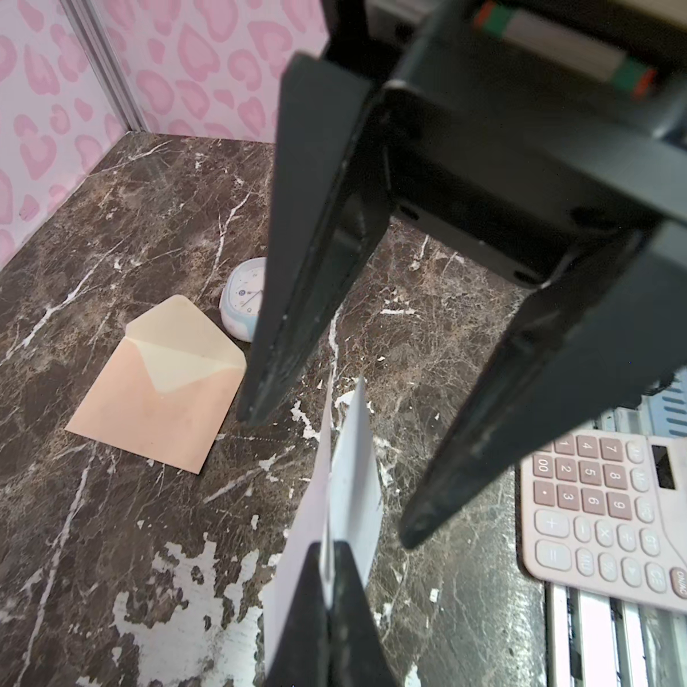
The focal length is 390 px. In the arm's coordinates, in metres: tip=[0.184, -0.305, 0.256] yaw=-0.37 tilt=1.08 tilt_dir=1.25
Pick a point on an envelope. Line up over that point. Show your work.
Envelope: at (156, 404)
Where the gripper would land: (354, 611)
Offset right in the picture ≈ -0.199 m
Offset up in the picture ≈ 0.174 m
Picture right, in the arm's axes = (cos(yaw), sin(yaw)) = (cos(-0.37), sin(-0.37)) = (0.932, -0.362)
Picture up, in the arm's axes = (-sin(yaw), cos(yaw)) = (0.362, 0.932)
Move = offset right × picture right + offset up × picture up = -0.199 × (0.932, -0.362) + 0.174 × (0.362, 0.932) = (-0.122, 0.234) m
New position = tip + move = (0.184, -0.305) + (-0.122, 0.234) = (0.062, -0.071) m
Distance to move = √((-0.122)² + 0.234²) = 0.264 m
Lined up already (within 0.02 m)? 0.264 ≥ 0.02, so no
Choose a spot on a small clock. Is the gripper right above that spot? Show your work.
Small clock: at (244, 292)
Where the gripper would land: (354, 611)
Offset right in the picture ≈ -0.110 m
Offset up in the picture ≈ 0.286 m
Picture right, in the arm's axes = (cos(yaw), sin(yaw)) = (cos(-0.37), sin(-0.37)) = (0.932, -0.362)
Picture up, in the arm's axes = (-sin(yaw), cos(yaw)) = (0.362, 0.932)
Move = offset right × picture right + offset up × picture up = -0.110 × (0.932, -0.362) + 0.286 × (0.362, 0.932) = (0.001, 0.306) m
New position = tip + move = (0.184, -0.305) + (0.001, 0.306) = (0.185, 0.001) m
Distance to move = √(0.001² + 0.306²) = 0.306 m
Lined up (within 0.02 m)? 0.306 ≥ 0.02, so no
